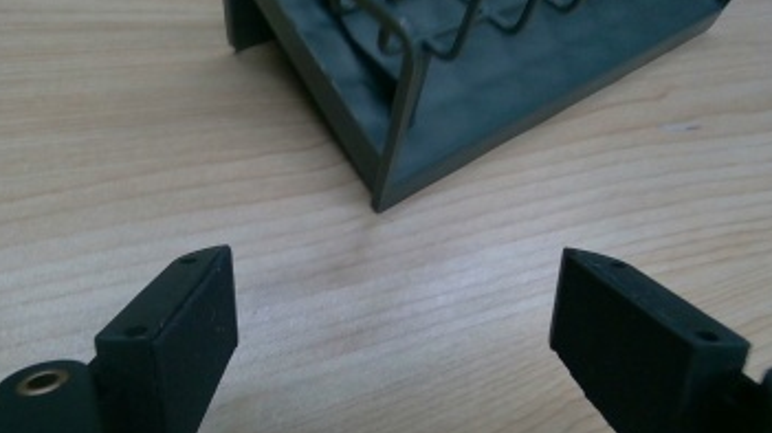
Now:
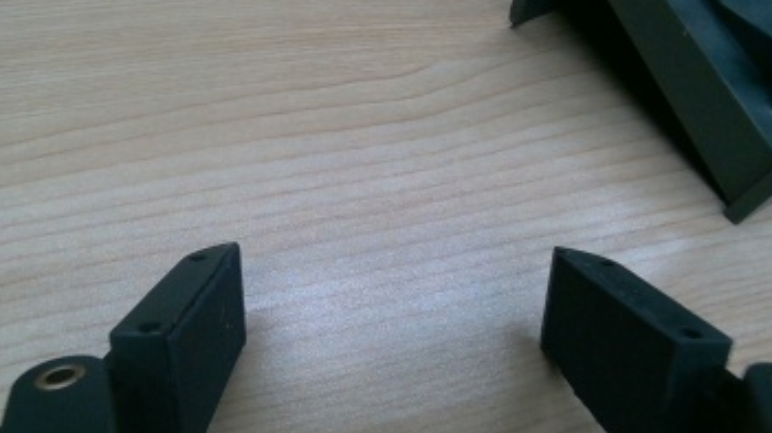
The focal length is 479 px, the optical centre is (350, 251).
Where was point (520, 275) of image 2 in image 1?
[415, 333]
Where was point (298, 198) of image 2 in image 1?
hidden
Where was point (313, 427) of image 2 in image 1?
out of view
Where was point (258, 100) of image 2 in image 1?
[177, 172]
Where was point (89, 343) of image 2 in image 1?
hidden
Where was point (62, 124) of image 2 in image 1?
out of view
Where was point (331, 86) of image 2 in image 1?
[246, 159]
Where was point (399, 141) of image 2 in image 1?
[309, 212]
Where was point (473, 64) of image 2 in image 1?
hidden
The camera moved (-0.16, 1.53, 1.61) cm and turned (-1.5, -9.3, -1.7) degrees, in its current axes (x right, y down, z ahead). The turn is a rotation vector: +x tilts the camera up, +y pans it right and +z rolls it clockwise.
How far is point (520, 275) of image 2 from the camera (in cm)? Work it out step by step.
Match in image 1: (415, 333)
Lens distortion: small
Corrected for the turn = (415, 333) rotated by (1.5, 9.3, 1.7) degrees = (494, 326)
Shift in y = 326 − 275 = 51 px
Pixels from centre = 326 − 251 = 75 px
Depth = (focal length × move down − pixels from centre × move ahead) ÷ shift = (479 × 1.53 − 75 × 1.61) ÷ 51 = (732.87 − 120.75) ÷ 51 = 612.12 ÷ 51 = 12.0 cm
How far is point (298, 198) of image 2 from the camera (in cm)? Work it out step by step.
Match in image 1: hidden, so can't triangulate
Depth by eye ≈ 13.0 cm
